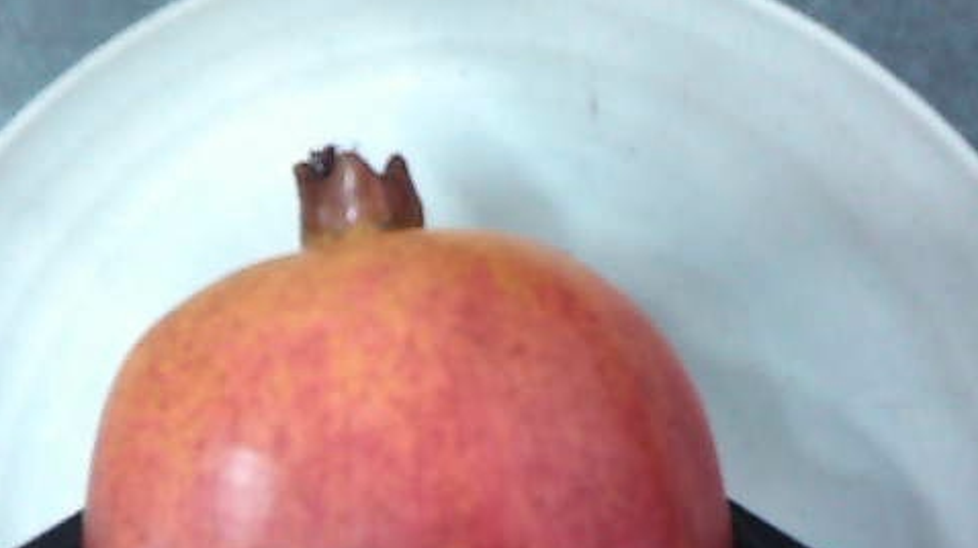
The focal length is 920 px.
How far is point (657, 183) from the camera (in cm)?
16.7
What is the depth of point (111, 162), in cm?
16.7
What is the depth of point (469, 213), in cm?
17.2
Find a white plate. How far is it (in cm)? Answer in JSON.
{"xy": [604, 101], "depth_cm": 16.3}
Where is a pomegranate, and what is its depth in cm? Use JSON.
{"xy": [410, 520], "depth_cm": 8.0}
